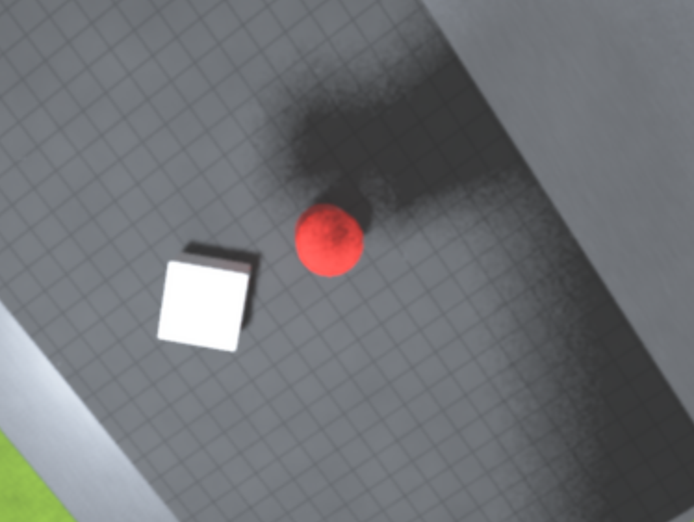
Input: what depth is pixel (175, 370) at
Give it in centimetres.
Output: Looks like 37.6 cm.
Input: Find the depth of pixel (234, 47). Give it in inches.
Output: I'd estimate 14.1 in.
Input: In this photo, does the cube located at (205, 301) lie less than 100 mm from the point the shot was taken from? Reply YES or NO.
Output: NO
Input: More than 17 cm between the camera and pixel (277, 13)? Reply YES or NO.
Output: YES
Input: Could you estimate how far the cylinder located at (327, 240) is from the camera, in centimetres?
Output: Somewhere near 32.3 cm.
